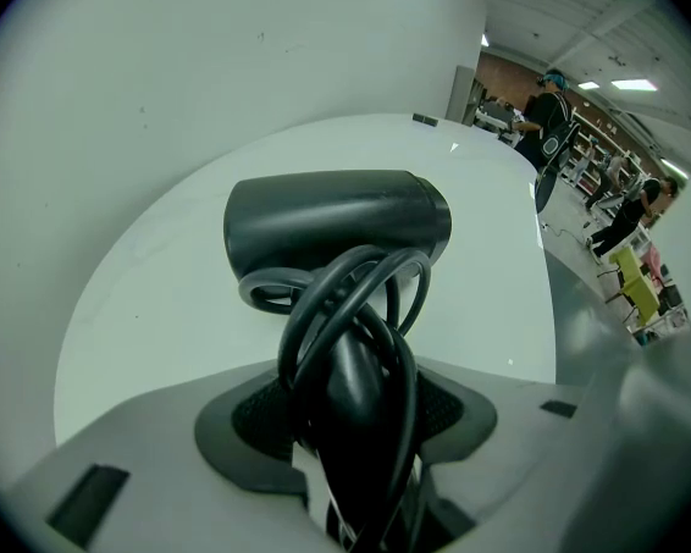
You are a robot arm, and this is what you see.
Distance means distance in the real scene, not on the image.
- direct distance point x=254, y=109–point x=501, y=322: 487 mm.
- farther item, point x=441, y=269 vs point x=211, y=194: Point x=211, y=194.
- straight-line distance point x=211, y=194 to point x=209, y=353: 210 mm.
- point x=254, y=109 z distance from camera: 250 mm.
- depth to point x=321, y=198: 94 mm.
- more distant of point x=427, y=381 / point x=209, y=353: Point x=209, y=353.
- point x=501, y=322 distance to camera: 135 mm.
